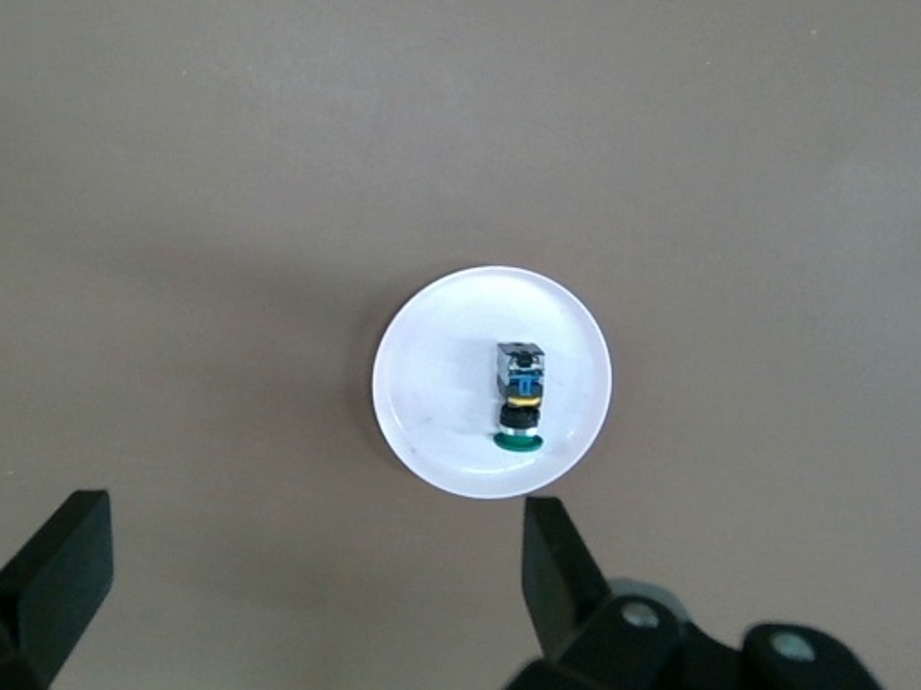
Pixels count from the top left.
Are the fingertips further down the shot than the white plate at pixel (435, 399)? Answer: yes
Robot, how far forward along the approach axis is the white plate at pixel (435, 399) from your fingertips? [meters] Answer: approx. 0.38 meters
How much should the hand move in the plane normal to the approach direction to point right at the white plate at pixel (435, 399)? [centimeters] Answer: right: 7 centimeters, down: 10 centimeters
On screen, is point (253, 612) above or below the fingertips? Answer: below
